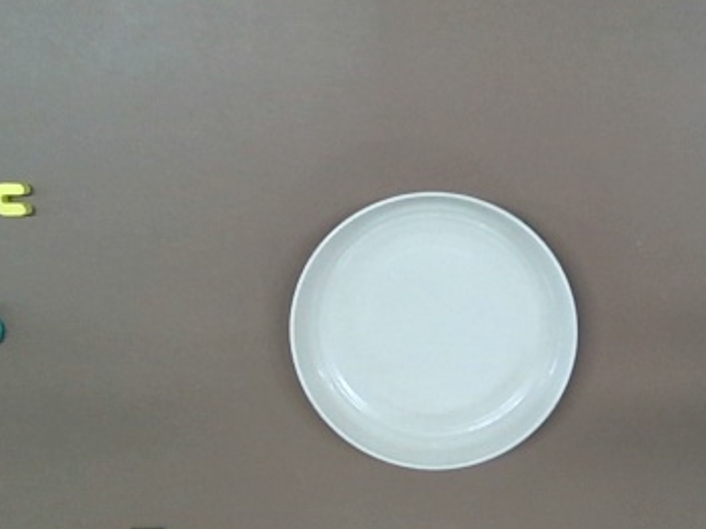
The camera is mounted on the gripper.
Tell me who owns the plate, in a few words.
Can't tell from the photo.
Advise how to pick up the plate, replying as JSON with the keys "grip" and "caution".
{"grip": "pinch the raised rim from the edge", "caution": "keep it level and set it down gently"}
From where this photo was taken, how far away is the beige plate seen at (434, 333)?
55.3 centimetres or so.
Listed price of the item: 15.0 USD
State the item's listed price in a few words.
15.0 USD
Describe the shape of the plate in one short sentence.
The plate is round.
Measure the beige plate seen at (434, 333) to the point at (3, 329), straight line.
Just about 32.0 centimetres.
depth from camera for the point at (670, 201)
Looks like 51.5 centimetres.
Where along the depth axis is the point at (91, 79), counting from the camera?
The camera is 56.4 centimetres from the point at (91, 79).
